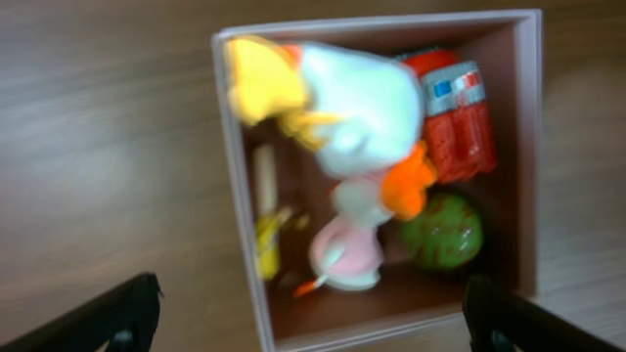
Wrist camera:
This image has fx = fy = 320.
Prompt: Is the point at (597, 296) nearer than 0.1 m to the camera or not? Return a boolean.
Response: false

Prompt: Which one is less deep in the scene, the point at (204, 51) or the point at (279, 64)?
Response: the point at (279, 64)

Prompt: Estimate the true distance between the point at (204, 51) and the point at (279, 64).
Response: Looks like 0.104 m.

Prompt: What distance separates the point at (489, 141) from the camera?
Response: 0.224 m, roughly.

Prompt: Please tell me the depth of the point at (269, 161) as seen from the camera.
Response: The camera is 0.264 m from the point at (269, 161).

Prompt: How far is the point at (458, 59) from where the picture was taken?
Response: Depth: 0.244 m.

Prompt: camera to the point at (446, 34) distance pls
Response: Looks like 0.217 m.

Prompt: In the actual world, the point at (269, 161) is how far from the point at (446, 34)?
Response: ~0.161 m

